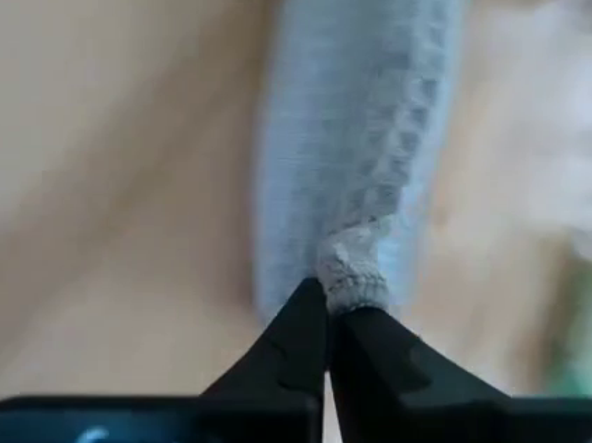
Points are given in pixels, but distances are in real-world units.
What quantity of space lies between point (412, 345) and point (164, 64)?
11.7cm

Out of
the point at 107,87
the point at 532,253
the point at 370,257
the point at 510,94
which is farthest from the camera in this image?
the point at 532,253

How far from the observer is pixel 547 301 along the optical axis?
0.430 metres

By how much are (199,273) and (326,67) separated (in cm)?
8.5

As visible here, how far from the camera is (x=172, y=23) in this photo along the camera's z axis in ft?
0.474

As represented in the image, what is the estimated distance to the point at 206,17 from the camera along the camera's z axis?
0.153 metres

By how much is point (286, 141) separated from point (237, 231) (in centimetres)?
3.8

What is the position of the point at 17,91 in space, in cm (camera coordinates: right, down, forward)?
(-7.2, -3.4, 11.6)

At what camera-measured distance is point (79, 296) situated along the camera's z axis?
131 millimetres

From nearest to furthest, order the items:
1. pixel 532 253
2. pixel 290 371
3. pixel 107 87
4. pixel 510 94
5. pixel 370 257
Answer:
pixel 290 371, pixel 370 257, pixel 107 87, pixel 510 94, pixel 532 253

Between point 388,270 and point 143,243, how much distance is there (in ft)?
0.264

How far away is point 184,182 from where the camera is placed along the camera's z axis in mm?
152

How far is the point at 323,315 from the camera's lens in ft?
0.270

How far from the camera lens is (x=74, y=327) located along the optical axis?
0.130 meters

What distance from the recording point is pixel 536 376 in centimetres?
42.7

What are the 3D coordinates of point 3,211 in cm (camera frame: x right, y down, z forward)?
(-7.6, -0.3, 11.6)

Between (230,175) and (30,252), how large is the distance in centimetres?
7.0

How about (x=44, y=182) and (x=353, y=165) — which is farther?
(x=353, y=165)

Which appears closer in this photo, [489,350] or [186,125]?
[186,125]

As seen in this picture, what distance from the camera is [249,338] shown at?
178 millimetres

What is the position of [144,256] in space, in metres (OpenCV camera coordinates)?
(-0.048, 0.011, 0.144)

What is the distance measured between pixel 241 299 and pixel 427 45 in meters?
0.112

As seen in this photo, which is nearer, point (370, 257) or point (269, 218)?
point (370, 257)
